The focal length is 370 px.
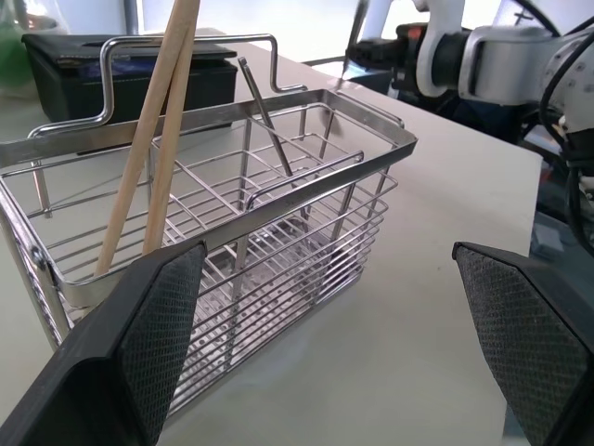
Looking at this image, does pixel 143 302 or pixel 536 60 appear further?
pixel 536 60

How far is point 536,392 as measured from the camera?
2.67 inches

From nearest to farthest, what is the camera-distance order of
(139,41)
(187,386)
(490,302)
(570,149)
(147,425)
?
(147,425)
(490,302)
(139,41)
(187,386)
(570,149)

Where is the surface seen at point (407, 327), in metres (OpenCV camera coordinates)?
(0.086, 0.079, 0.285)

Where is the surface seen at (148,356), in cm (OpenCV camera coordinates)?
(-2.7, 2.4, 6.6)

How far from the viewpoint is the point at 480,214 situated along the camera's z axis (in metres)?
0.435

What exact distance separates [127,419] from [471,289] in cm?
8.3

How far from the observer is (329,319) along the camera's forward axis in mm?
279

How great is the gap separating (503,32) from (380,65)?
0.355 feet

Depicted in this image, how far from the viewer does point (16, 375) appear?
209 millimetres

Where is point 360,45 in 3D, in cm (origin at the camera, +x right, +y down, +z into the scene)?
(6.3, -18.0, 36.3)

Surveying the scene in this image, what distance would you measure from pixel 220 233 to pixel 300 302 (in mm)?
144

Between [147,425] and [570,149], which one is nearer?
[147,425]

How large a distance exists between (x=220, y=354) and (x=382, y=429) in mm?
110

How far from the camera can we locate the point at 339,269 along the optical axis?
0.899 feet

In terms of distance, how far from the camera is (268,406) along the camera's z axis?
0.222 m

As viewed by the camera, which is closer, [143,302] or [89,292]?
[143,302]

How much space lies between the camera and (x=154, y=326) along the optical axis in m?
0.068

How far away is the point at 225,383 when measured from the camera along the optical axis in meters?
0.227

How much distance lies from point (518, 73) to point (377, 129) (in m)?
0.150

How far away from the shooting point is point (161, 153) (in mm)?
162

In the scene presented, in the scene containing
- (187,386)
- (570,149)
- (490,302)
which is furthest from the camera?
(570,149)

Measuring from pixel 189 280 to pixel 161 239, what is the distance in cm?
8.7
